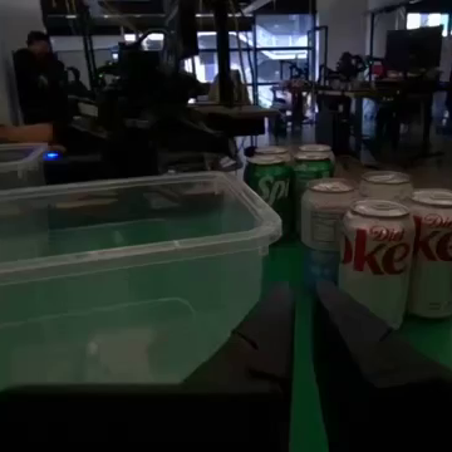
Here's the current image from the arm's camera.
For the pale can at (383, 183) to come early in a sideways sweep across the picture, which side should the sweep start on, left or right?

right

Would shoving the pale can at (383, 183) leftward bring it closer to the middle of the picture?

yes

